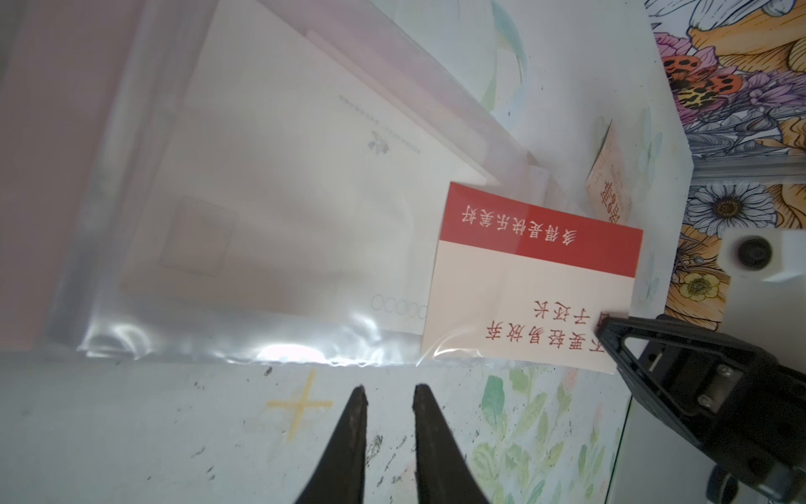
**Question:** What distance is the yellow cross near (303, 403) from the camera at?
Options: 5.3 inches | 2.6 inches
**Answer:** 5.3 inches

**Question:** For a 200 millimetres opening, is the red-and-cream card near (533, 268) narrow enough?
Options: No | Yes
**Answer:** Yes

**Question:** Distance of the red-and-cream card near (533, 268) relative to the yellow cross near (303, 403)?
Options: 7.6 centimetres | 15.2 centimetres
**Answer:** 15.2 centimetres

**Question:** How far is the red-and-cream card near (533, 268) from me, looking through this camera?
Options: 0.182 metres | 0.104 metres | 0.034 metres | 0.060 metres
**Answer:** 0.182 metres

